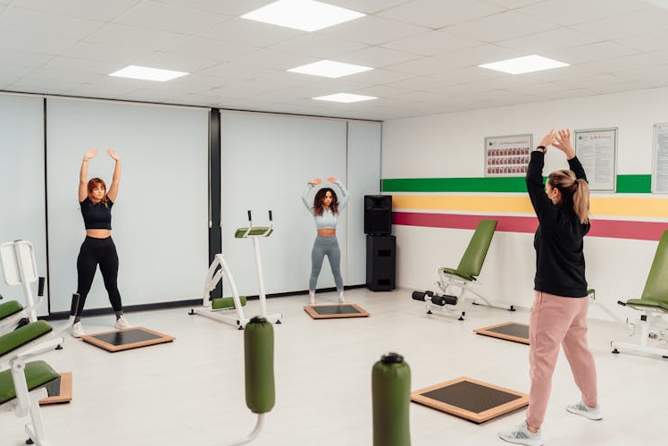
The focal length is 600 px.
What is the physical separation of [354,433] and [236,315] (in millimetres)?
3723

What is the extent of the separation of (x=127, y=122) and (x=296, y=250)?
9.50 feet

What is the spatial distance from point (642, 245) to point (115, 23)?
5.65 m

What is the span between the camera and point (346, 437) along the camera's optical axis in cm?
368

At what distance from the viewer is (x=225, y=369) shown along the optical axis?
5.05 meters

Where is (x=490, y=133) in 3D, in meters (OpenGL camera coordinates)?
(2.06, 1.18, -8.01)

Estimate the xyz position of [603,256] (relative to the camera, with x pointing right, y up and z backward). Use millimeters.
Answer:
(3039, -374, -6887)

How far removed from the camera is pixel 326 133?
29.5 feet

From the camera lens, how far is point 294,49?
4728 millimetres

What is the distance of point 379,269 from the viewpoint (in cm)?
898

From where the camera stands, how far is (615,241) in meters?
6.78

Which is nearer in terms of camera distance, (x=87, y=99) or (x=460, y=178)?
(x=87, y=99)

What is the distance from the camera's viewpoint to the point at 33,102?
261 inches

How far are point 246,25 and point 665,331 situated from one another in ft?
15.2

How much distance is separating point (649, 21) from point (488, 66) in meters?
1.62

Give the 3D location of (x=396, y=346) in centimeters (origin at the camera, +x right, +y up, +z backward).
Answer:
(60, -119, -584)

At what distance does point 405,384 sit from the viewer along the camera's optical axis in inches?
53.4

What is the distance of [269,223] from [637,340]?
468cm

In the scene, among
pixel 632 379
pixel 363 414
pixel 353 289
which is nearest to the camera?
pixel 363 414

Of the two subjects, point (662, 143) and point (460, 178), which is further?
point (460, 178)

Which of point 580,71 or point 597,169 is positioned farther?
point 597,169

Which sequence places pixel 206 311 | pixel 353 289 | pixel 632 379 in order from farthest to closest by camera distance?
pixel 353 289, pixel 206 311, pixel 632 379

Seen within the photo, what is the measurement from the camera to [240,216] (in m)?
8.14
